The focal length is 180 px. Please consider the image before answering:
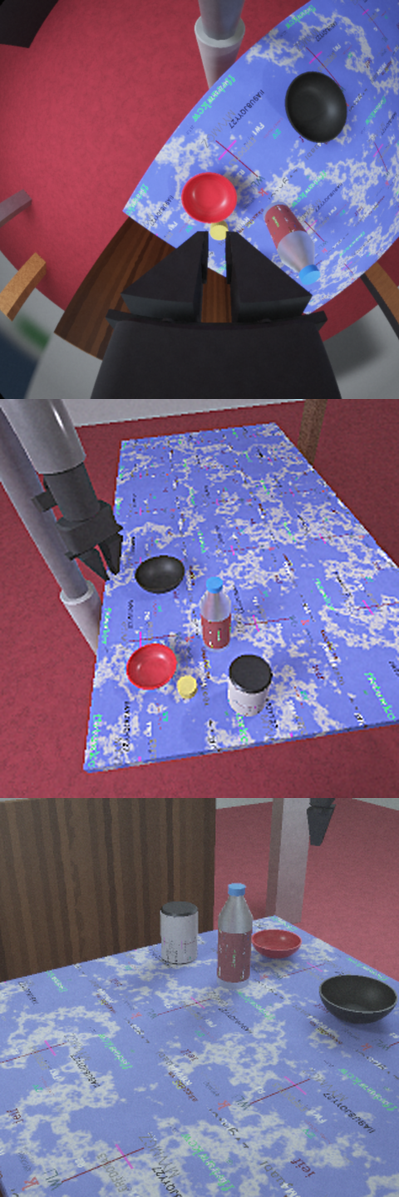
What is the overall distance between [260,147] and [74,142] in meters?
1.529

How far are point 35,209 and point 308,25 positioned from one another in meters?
2.644

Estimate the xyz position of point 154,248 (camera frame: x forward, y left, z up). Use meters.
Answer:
(0.788, 0.203, -0.217)

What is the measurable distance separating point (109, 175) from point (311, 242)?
143.1cm

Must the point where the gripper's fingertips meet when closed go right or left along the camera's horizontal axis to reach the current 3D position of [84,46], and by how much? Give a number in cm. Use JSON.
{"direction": "left", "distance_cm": 98.2}

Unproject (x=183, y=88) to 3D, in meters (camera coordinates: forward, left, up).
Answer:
(1.032, 0.122, 0.716)

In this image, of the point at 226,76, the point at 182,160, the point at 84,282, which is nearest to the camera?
the point at 226,76

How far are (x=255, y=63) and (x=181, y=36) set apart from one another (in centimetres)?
106.4

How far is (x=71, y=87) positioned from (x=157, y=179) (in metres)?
1.475

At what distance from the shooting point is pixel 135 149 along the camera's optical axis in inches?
48.35

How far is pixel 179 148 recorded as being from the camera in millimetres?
337

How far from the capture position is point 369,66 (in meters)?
0.201

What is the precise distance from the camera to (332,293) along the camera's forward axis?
500mm

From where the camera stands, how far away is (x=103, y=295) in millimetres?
467

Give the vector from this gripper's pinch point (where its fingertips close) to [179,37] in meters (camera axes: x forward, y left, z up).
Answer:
(0.751, 0.186, 1.098)

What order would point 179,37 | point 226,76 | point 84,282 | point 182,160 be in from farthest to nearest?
point 179,37 → point 84,282 → point 182,160 → point 226,76

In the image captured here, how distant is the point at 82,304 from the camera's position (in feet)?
1.300

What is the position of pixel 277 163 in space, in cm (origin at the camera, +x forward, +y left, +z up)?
(33.1, -15.2, 7.2)

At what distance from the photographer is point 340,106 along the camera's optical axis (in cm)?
23.8

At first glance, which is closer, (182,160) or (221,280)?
(182,160)

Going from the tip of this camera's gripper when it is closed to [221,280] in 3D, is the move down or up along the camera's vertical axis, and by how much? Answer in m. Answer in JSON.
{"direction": "down", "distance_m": 0.401}

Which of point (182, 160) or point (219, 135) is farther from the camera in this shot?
point (182, 160)

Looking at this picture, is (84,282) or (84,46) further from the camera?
(84,46)

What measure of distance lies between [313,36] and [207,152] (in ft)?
1.115

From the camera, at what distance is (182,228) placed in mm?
412

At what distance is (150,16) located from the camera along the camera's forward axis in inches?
31.52

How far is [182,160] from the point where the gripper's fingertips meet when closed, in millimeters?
249
